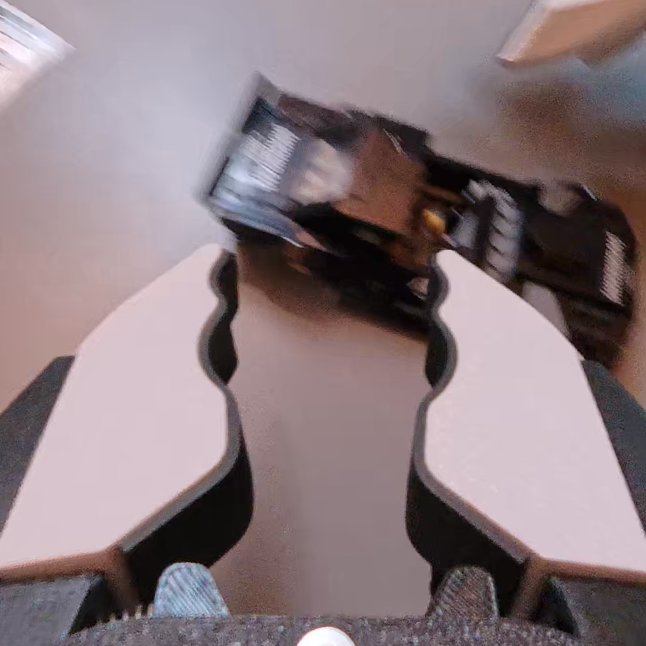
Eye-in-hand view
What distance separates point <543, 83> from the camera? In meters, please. Point <543, 83> appears at a camera distance of 0.271m.
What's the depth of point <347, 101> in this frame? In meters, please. The camera is separated from point <347, 101> by 0.249m.
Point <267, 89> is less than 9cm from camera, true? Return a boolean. False
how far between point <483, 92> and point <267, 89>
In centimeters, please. Measured point to point, point <483, 92> and point <267, 89> are 12.0cm apart.
